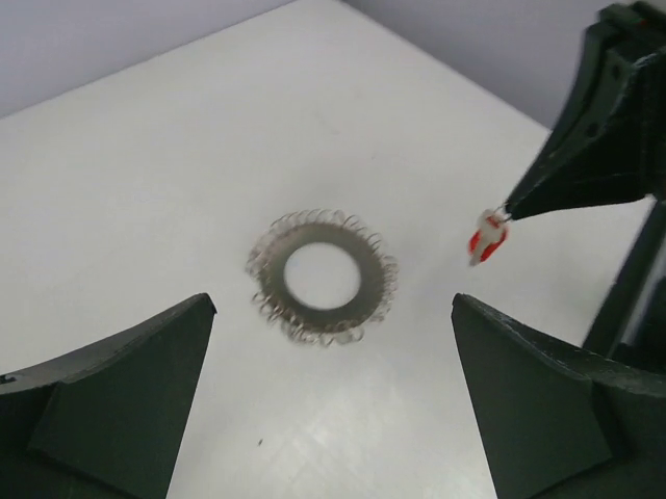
**Question:** What is the distance between the spot at pixel (193, 20) and the spot at pixel (3, 181), measured point to point? (in centimetres)
**Answer:** 35.8 centimeters

**Question:** What is the distance between the spot at pixel (169, 112) and the spot at pixel (393, 484), measured point to point? (in centimetres)
**Answer:** 52.3 centimeters

**Question:** What is the distance between the spot at pixel (102, 279) and the spot at pixel (464, 400), measured point to point? (in centimetres)
**Answer:** 38.8 centimeters

**Question:** how far away is the spot at pixel (464, 400) from the camera in this shot
(in centimetres)
**Answer:** 40.7 centimeters

**Question:** From where the camera stands, is the spot at pixel (169, 112) or the spot at pixel (393, 484) closer?
**Answer:** the spot at pixel (393, 484)

